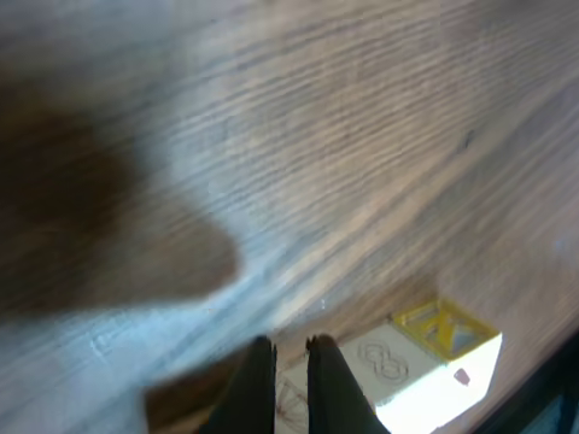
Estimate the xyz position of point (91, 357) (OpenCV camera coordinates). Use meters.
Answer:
(-0.049, 0.034, 0.095)

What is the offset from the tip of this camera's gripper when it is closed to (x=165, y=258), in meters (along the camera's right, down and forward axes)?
(-0.029, -0.024, 0.001)

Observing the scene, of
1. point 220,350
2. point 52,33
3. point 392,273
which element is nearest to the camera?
point 52,33

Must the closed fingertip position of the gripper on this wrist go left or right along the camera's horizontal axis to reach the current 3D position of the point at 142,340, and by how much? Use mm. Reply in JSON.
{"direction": "left", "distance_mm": 36}

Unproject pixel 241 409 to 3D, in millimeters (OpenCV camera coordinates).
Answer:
(-8, 30, 62)

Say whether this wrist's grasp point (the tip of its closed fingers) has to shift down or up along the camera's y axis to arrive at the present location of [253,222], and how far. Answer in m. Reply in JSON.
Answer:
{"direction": "up", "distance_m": 0.033}

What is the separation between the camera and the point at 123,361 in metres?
0.100

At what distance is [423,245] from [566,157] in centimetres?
9.1

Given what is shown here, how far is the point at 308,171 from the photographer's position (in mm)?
108

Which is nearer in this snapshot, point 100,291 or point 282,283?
point 100,291

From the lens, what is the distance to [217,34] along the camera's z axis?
83mm

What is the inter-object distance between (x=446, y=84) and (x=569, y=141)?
0.092m

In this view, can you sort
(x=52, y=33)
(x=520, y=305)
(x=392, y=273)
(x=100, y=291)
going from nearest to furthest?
(x=52, y=33)
(x=100, y=291)
(x=392, y=273)
(x=520, y=305)

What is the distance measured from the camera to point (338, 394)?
6.6 centimetres

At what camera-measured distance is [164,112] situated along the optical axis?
0.273 feet

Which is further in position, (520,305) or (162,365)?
(520,305)

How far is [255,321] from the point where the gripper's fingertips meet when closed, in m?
0.024

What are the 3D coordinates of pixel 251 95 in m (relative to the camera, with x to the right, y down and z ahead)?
(-0.009, -0.028, 0.092)

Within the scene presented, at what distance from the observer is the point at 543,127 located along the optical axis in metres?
0.159

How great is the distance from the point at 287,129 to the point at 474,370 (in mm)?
109

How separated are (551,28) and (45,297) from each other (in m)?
0.178

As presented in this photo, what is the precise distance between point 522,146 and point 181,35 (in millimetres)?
139

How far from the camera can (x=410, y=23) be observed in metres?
0.107

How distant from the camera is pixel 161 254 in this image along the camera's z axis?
0.095m

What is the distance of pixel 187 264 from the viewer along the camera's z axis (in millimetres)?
99

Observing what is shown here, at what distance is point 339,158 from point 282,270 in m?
0.037
